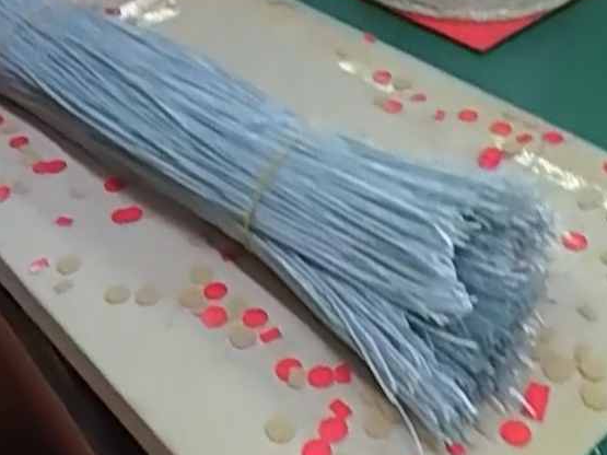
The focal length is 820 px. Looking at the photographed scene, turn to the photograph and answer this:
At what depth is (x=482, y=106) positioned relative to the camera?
0.567m

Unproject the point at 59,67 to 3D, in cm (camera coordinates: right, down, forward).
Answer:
(-16.0, -10.5, 52.4)

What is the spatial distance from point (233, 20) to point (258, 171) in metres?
0.309

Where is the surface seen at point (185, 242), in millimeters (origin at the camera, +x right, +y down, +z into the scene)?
(-70, 9, 479)

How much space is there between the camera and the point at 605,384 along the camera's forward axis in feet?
1.340

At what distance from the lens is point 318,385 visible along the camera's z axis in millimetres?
411

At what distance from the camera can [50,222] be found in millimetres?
503

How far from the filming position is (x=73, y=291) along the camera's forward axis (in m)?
0.456

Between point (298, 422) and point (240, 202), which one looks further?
point (240, 202)

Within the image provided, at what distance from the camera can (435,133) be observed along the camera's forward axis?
0.570 meters

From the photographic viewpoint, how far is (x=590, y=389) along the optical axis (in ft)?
1.331

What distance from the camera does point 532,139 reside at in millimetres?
554

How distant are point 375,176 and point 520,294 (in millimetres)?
89

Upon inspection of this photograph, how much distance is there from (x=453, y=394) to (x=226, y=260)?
0.156 metres

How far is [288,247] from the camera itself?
16.86 inches

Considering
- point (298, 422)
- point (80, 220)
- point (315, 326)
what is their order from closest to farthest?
point (298, 422) < point (315, 326) < point (80, 220)

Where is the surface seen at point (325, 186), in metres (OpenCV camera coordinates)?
(0.011, -0.021, 0.419)

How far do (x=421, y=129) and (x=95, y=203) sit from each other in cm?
22.9

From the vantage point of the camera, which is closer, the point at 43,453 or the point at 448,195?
the point at 448,195

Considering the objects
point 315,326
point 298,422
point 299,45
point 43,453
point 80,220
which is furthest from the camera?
point 43,453

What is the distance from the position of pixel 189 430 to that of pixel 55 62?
0.269 m

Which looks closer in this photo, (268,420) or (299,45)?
(268,420)

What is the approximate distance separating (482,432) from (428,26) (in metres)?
0.404
